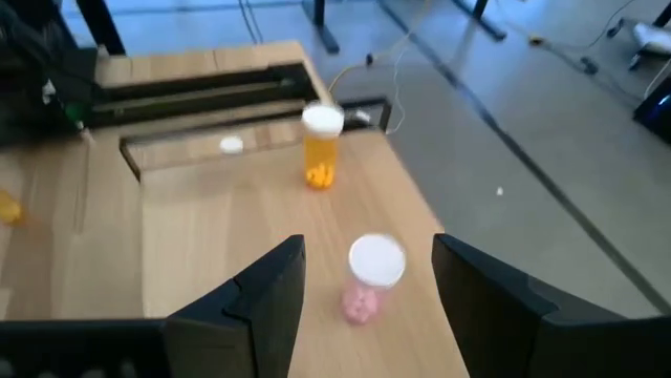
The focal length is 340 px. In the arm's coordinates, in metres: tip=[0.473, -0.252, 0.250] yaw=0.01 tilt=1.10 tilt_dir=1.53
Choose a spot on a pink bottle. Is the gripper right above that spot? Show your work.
Pink bottle: pixel (375, 251)
Where the gripper would land: (341, 349)
Offset right in the image ≈ 0.009 m
Offset up in the image ≈ 0.024 m
Image right, in the arm's axes = (cos(yaw), sin(yaw)) = (cos(0.01), sin(0.01)) = (1.000, 0.010)
Image up, in the arm's axes = (-sin(yaw), cos(yaw)) = (-0.010, 1.000)
Move = offset right · image right + offset up · image up = 0.009 · (1.000, 0.010) + 0.024 · (-0.010, 1.000) = (0.009, 0.024) m
Goal = tip + move = (0.473, -0.252) + (0.009, 0.024) = (0.482, -0.228) m
Length of the move = √(0.009² + 0.024²) = 0.026 m
Lined up (within 0.02 m)? 0.026 ≥ 0.02, so no
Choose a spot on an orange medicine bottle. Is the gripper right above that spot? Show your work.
Orange medicine bottle: pixel (322, 114)
Where the gripper would land: (341, 349)
Offset right in the image ≈ -0.021 m
Offset up in the image ≈ 0.117 m
Image right, in the arm's axes = (cos(yaw), sin(yaw)) = (cos(0.01), sin(0.01)) = (1.000, 0.010)
Image up, in the arm's axes = (-sin(yaw), cos(yaw)) = (-0.010, 1.000)
Move = offset right · image right + offset up · image up = -0.021 · (1.000, 0.010) + 0.117 · (-0.010, 1.000) = (-0.022, 0.117) m
Goal = tip + move = (0.473, -0.252) + (-0.022, 0.117) = (0.451, -0.135) m
Length of the move = √((-0.022)² + 0.117²) = 0.119 m
Lined up (within 0.02 m)? 0.119 ≥ 0.02, so no
